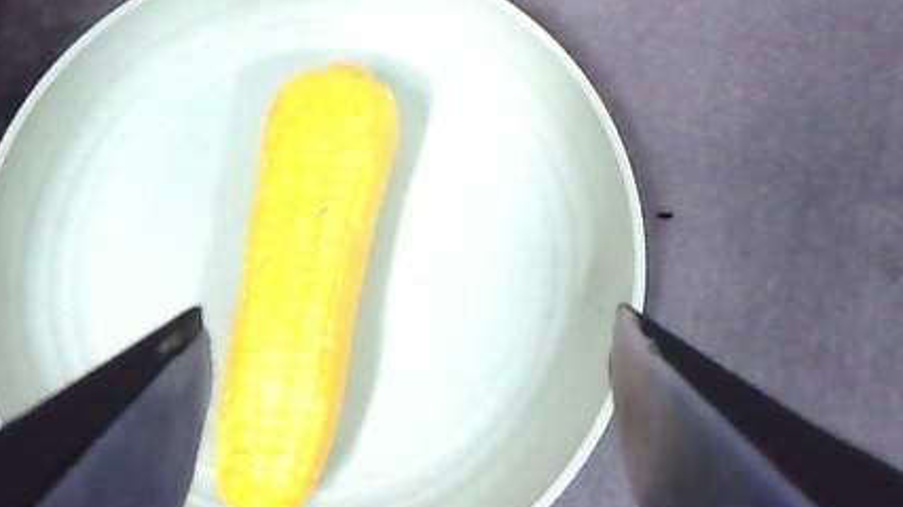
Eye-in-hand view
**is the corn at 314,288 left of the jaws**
yep

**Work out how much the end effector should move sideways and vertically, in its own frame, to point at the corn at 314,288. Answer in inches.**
left 1.1, down 2.3

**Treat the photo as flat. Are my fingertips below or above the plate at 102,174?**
below

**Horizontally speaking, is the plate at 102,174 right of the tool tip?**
nope

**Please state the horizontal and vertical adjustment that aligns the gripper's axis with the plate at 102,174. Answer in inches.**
left 3.9, down 1.9

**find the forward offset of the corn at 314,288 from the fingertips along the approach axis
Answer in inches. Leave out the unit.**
4.6

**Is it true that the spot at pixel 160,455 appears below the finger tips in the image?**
yep

